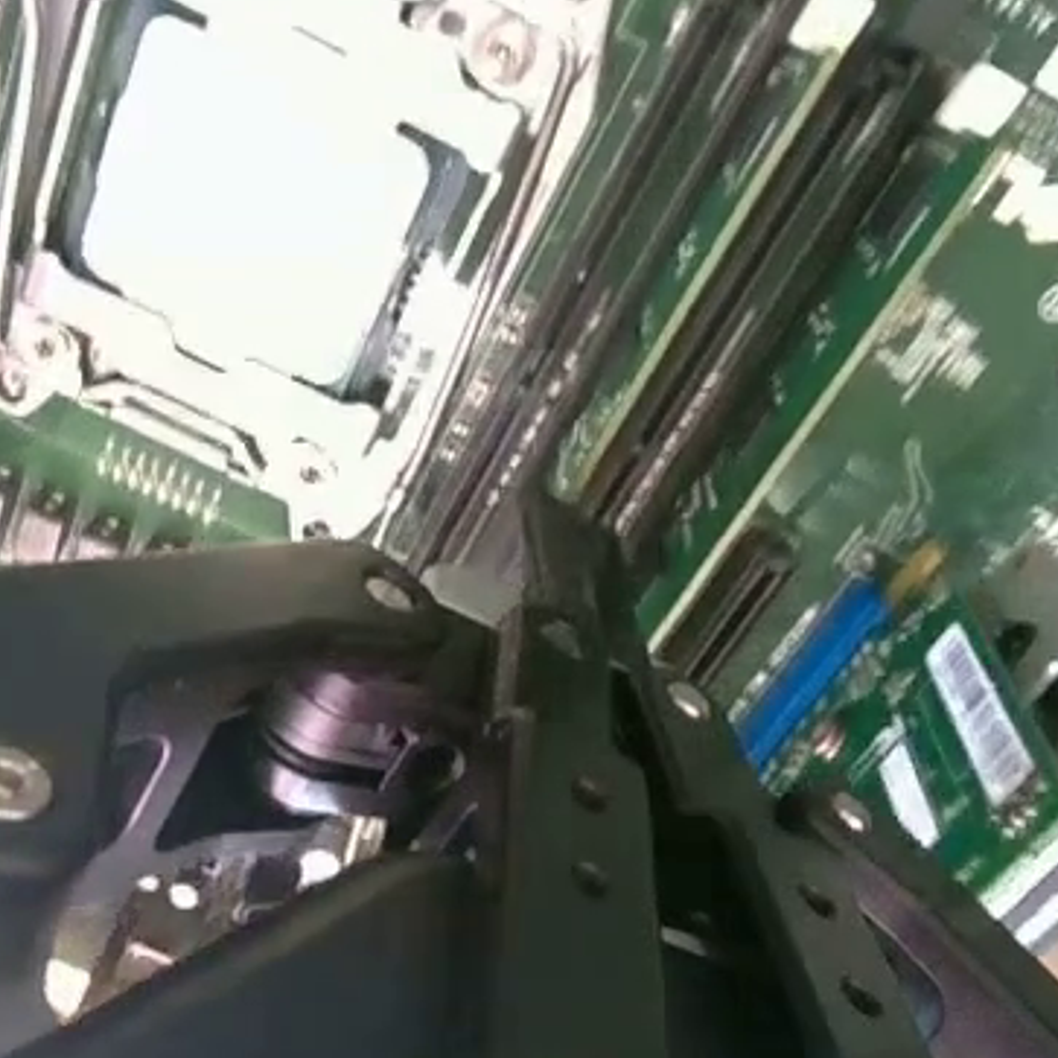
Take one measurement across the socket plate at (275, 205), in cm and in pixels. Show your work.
Real span ≈ 6.6 cm
Opposite edges: (81, 98), (519, 259)
Apparent span = √((519 - 81)² + (259 - 98)²) = 467 px
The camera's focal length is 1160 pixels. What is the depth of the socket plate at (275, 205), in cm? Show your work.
Depth = focal length · real span / apparent span = 1160 · 6.6 / 467 = 16.4 cm
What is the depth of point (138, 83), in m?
0.158
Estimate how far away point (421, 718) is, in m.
0.120
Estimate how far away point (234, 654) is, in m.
0.101
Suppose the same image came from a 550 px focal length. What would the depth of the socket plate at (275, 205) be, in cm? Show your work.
Depth = focal length · real span / apparent span = 550 · 6.6 / 467 = 7.8 cm
